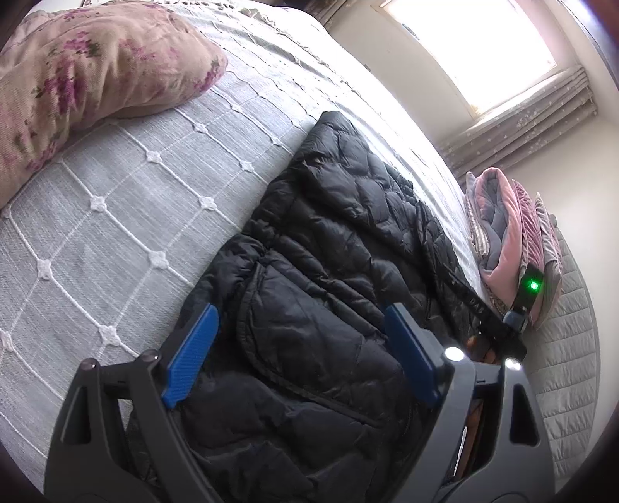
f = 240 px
d(the bed at (115, 216), the black quilted jacket at (329, 271)):
19.5 centimetres
the bed at (115, 216) range from camera:
14.2 centimetres
the black quilted jacket at (329, 271) camera depth:
22.7 centimetres
straight-line distance the spot at pixel (421, 272) to the spot at pixel (393, 428):
23.1 centimetres
camera proximity the spot at pixel (320, 170) vs the spot at pixel (421, 272):
The spot at pixel (320, 170)
deeper object, the spot at pixel (462, 166) vs the spot at pixel (393, 428):
The spot at pixel (462, 166)
